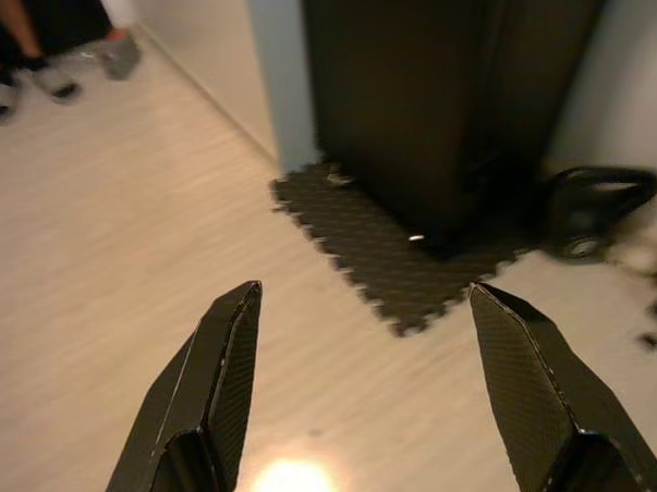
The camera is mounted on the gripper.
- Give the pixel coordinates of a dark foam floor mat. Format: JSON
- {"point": [373, 250]}
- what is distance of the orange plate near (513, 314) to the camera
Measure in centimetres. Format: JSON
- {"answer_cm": null}
